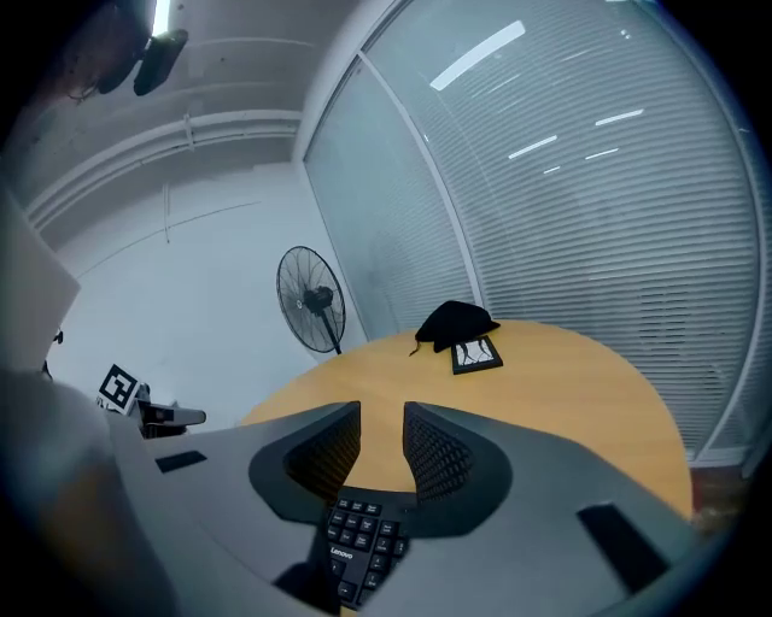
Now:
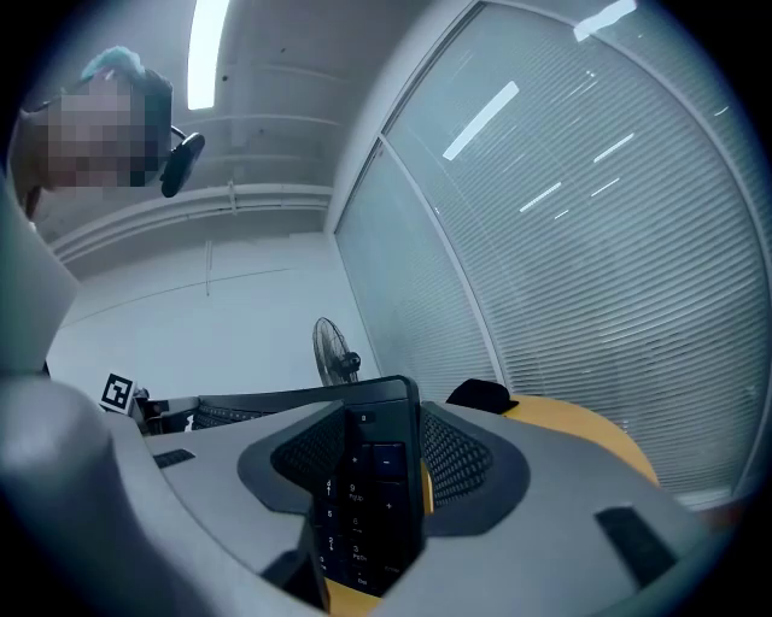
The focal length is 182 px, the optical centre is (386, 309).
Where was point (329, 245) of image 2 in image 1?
[298, 174]
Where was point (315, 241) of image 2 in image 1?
[282, 171]
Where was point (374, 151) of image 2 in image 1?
[351, 68]
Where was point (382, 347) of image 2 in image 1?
[357, 279]
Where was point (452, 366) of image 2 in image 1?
[433, 297]
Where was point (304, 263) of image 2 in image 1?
[270, 196]
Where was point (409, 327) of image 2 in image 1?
[384, 254]
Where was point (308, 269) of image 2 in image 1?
[274, 202]
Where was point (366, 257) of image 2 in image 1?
[338, 182]
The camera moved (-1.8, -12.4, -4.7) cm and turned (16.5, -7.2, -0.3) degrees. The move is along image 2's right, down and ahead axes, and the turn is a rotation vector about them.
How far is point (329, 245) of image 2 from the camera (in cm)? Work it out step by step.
Same point in image 1: (298, 174)
Lens distortion: too large to triangulate
Estimated depth ≈ 191.8 cm
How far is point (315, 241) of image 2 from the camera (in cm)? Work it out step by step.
Same point in image 1: (282, 171)
Lens distortion: too large to triangulate
Estimated depth ≈ 195.7 cm
